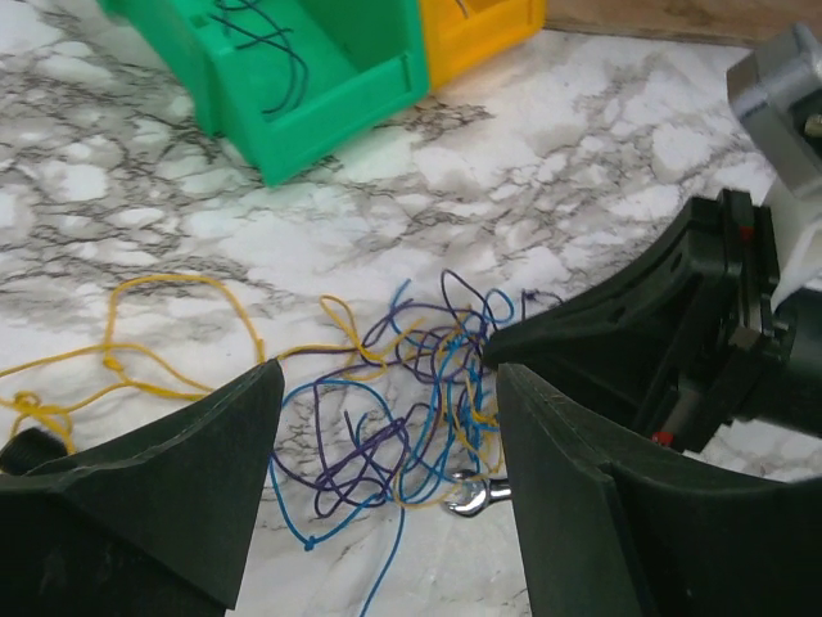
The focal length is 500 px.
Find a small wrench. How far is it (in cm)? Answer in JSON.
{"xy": [478, 494], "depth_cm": 27.0}
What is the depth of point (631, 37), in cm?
43.1
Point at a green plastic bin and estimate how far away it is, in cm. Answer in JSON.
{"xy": [287, 77], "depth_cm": 30.5}
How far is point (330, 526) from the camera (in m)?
0.244
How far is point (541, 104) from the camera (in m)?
0.373
